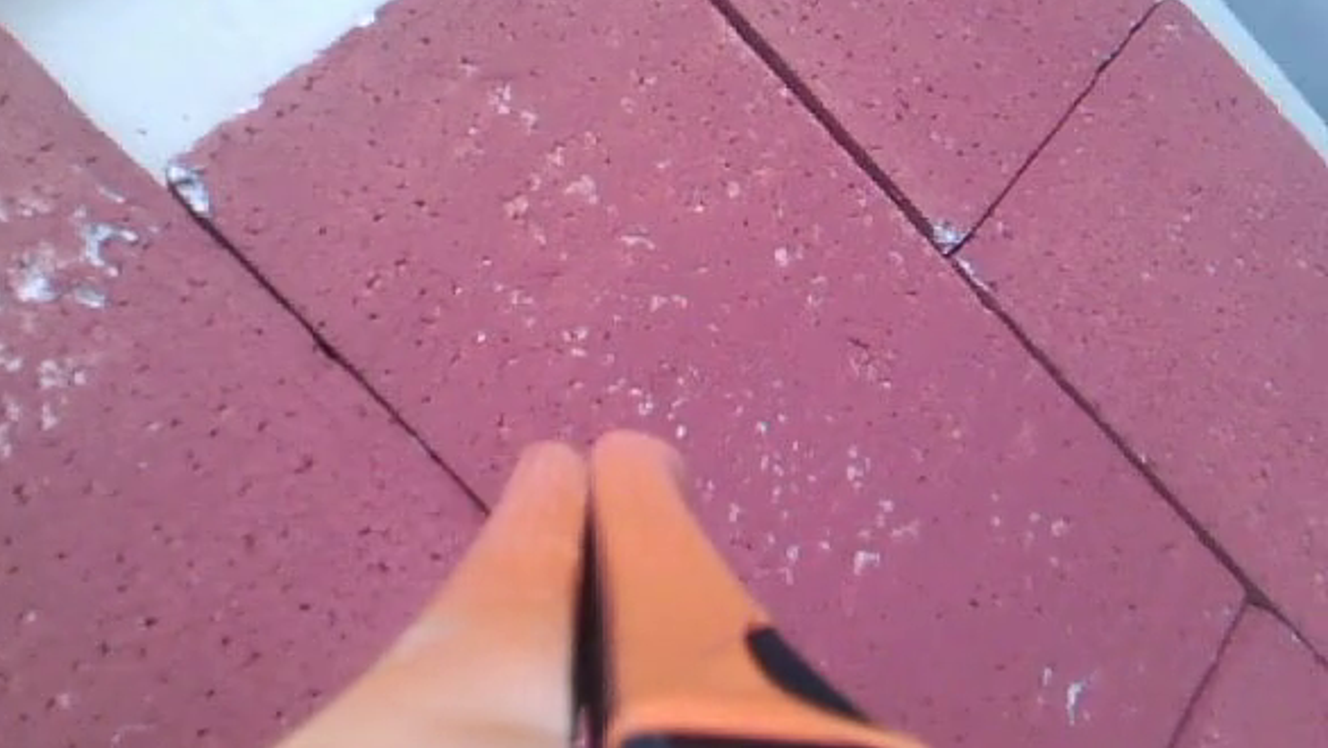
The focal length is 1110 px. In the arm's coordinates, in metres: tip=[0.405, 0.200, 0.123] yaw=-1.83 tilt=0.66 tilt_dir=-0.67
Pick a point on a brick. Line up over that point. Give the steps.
Brick: at (1154, 252)
Spot straight below the gripper: (438, 514)
Offset right in the image ≈ 0.177 m
Offset up in the image ≈ 0.066 m
Image right, in the arm's axes = (cos(yaw), sin(yaw)) = (cos(-1.83), sin(-1.83)) = (-0.256, -0.967)
Image up, in the arm's axes = (-sin(yaw), cos(yaw)) = (0.967, -0.256)
Move = offset right × image right + offset up × image up = 0.177 × (-0.256, -0.967) + 0.066 × (0.967, -0.256) = (0.019, -0.188) m
New position = tip + move = (0.405, 0.200) + (0.019, -0.188) = (0.424, 0.012) m
Distance to move = √(0.019² + (-0.188)²) = 0.189 m
Lined up to begin with (within 0.02 m)? 0.189 ≥ 0.02, so no
